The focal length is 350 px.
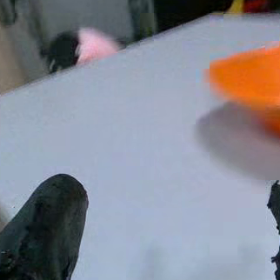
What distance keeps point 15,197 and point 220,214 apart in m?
0.21

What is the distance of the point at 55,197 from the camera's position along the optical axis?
0.09 meters

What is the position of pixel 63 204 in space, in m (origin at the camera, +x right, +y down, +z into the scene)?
(-0.019, 0.016, 0.086)

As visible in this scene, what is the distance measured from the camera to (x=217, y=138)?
39.2 centimetres

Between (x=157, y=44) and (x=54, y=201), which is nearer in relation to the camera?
(x=54, y=201)

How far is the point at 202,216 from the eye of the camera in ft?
0.94

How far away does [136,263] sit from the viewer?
257mm

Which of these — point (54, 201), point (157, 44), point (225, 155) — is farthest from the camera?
point (157, 44)

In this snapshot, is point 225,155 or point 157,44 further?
point 157,44

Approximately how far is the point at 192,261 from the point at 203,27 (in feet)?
2.49

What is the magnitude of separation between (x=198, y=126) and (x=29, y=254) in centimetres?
37.1

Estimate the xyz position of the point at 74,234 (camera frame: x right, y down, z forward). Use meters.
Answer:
(-0.017, 0.025, 0.091)

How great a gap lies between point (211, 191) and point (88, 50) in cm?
78.7

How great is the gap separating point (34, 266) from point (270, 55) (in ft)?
1.43

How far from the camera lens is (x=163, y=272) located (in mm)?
245

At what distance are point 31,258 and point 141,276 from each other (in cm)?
19.7

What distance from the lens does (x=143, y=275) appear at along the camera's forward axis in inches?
9.70

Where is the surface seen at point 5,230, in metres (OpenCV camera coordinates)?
(-0.028, 0.019, 0.073)

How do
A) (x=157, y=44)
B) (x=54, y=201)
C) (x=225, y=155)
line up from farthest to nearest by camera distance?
(x=157, y=44), (x=225, y=155), (x=54, y=201)

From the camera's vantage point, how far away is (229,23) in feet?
2.90

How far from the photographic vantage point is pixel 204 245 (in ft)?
0.85

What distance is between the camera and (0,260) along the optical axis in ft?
0.21
